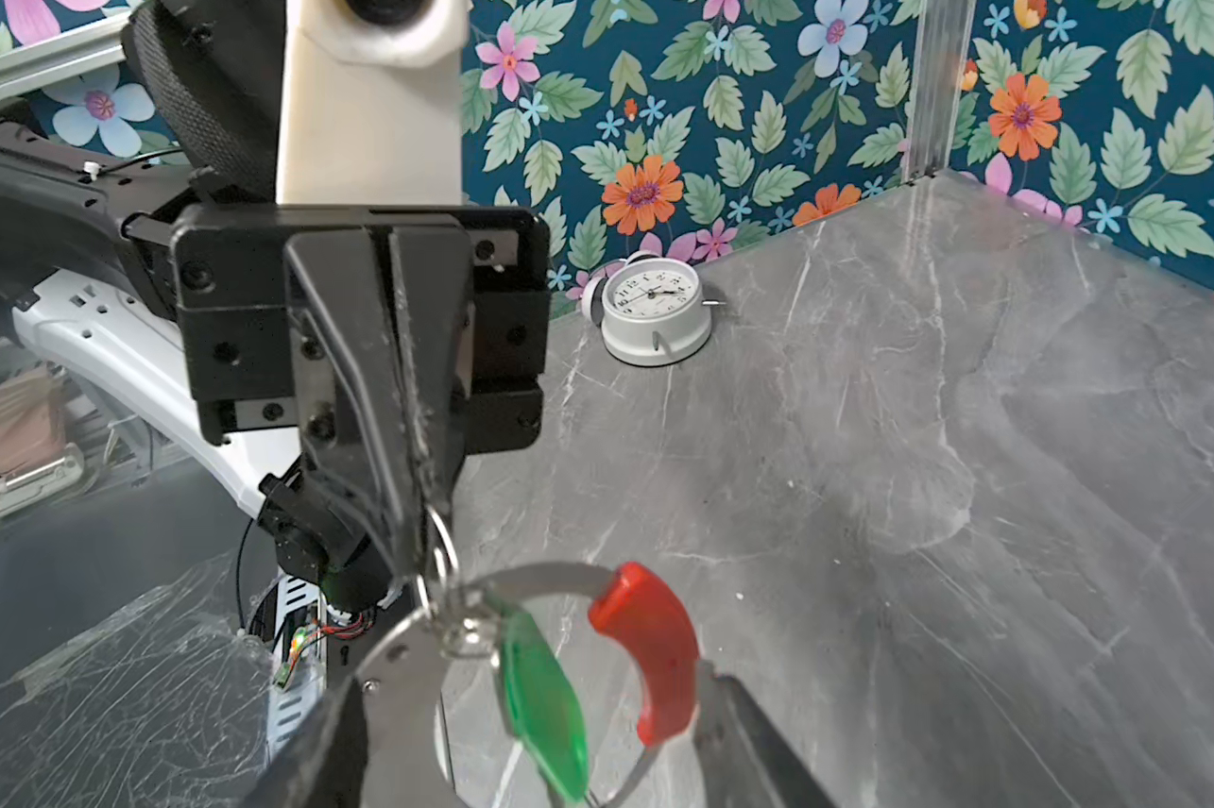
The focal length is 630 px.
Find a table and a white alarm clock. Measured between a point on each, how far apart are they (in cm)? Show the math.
Table: pixel (1052, 581), depth ≈ 41.0 cm
White alarm clock: pixel (651, 310), depth ≈ 64.4 cm
Offset across the image ≈ 27.6 cm
Depth offset = 64.4 - 41.0 = 23.4 cm
Straight-line distance = sqrt(offset across the image^2 + depth offset^2) = sqrt(27.6^2 + 23.4^2) = 36.2 cm
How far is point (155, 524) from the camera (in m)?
0.644
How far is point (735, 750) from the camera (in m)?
0.077
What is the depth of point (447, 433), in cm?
12.8
